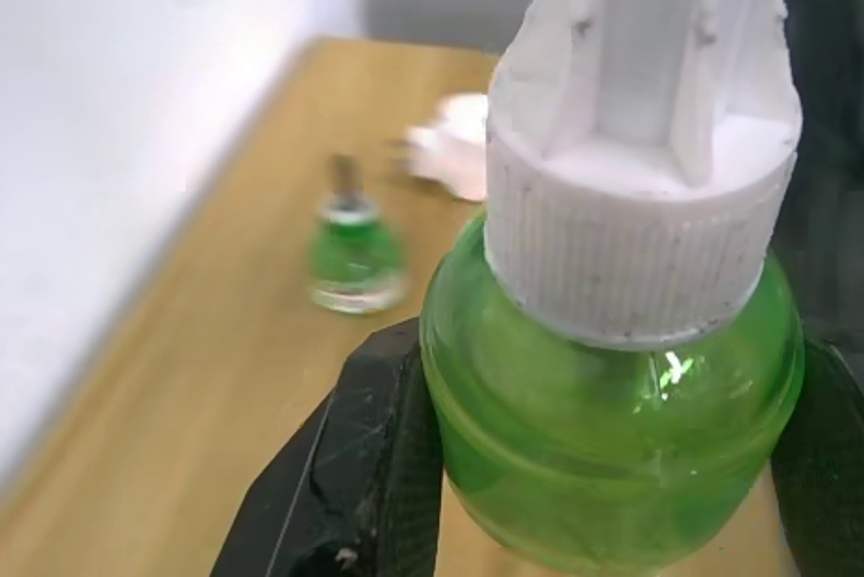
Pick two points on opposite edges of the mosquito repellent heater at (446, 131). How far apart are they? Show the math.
Real size ≈ 5.6 cm
Opposite edges: (445, 187), (447, 96)
Size in pixels = √((447 - 445)² + (187 - 96)²) = 91 px
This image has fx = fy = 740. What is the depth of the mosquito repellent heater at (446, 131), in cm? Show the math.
Distance from the camera = focal length · real size / size in pixels = 740 · 5.6 / 91 = 45.5 cm
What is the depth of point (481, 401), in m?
0.071
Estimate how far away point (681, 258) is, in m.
0.060
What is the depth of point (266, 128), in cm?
48.2
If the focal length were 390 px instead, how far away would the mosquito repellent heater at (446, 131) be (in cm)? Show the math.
Distance from the camera = focal length · real size / size in pixels = 390 · 5.6 / 91 = 24.0 cm
